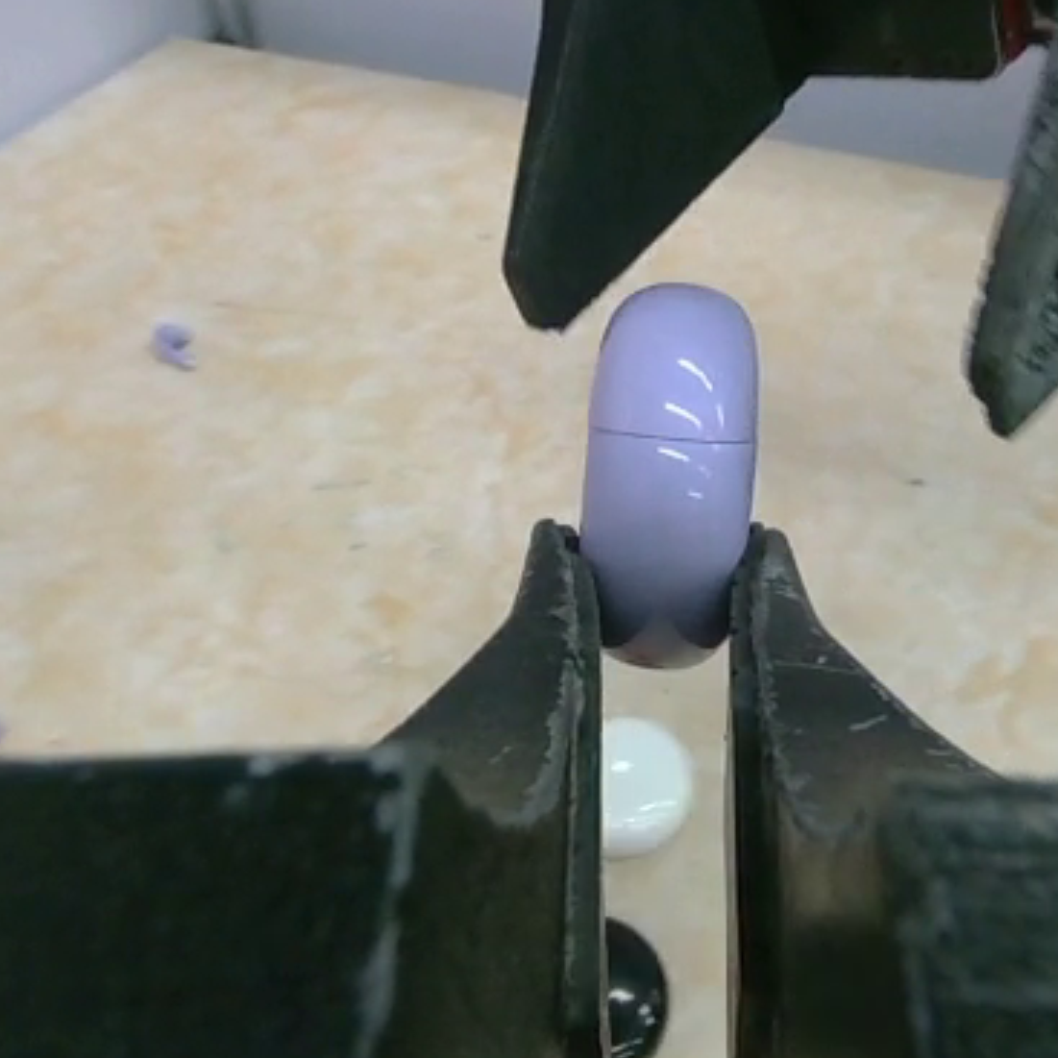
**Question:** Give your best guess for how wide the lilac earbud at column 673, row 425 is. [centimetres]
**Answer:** 1.9 centimeters

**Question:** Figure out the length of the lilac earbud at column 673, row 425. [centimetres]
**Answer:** 4.6 centimeters

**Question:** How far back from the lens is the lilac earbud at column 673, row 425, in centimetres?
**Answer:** 12.6 centimeters

